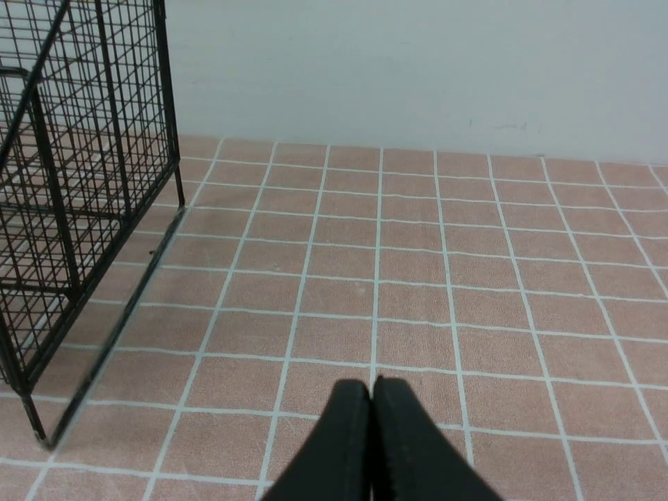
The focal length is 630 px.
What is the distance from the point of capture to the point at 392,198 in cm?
51.6

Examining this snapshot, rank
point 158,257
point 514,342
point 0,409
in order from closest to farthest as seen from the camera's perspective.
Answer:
point 0,409 → point 514,342 → point 158,257

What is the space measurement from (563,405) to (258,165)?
33.5 centimetres

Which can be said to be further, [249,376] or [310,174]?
[310,174]

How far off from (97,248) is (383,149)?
0.287 metres

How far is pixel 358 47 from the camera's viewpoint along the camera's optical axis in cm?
54.6

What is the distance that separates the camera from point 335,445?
8.8cm

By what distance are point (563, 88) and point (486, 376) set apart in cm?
31.9

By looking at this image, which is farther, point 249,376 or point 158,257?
point 158,257

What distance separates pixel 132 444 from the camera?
30.3 cm

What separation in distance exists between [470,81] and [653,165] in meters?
0.193

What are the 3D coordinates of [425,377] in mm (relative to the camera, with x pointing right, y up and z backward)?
(50, -70, -345)

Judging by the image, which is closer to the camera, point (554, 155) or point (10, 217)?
point (10, 217)

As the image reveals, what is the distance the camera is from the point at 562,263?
44.5cm

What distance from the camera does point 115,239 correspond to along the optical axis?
14.77 inches

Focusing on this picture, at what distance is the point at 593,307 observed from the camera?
403 mm

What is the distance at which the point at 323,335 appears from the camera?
372 mm

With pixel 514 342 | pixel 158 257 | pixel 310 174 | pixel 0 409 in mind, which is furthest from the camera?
pixel 310 174

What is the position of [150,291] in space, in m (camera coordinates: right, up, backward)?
(-0.116, -0.026, -0.404)

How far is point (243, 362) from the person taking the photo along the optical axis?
35.2 cm

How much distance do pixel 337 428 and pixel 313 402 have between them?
24.0cm

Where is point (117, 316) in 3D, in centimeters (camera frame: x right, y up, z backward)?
(-12.9, -4.0, -38.2)

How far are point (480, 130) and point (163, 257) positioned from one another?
0.313m
